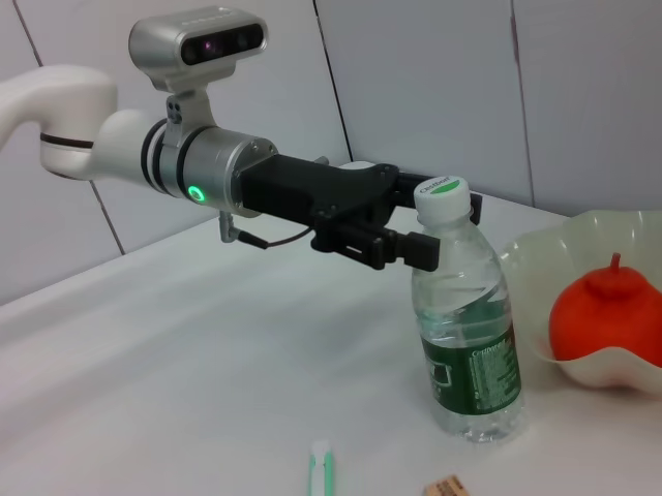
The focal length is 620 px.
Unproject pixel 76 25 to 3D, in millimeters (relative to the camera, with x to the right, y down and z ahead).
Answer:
(-322, -277, 779)

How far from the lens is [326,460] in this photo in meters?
0.421

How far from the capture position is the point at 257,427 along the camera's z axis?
1.589ft

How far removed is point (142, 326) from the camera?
68.2 cm

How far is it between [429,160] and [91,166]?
1.674 ft

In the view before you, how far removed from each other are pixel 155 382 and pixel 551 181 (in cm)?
46.1

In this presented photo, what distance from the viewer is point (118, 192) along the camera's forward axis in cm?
86.2

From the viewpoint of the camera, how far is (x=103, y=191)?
852 mm

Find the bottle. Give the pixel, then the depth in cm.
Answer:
(465, 321), 37.3 cm

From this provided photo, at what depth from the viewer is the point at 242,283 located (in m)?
0.717

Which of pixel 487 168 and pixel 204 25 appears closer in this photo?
pixel 204 25

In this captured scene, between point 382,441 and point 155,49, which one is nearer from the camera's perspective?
point 155,49

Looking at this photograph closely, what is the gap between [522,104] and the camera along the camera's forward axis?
0.677 m

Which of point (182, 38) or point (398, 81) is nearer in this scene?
point (182, 38)

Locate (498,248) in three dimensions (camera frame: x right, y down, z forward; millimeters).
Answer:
(166, -1, 650)

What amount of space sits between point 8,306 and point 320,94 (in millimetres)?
535

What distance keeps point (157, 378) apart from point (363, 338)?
19.4 centimetres

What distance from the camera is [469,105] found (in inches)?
29.51
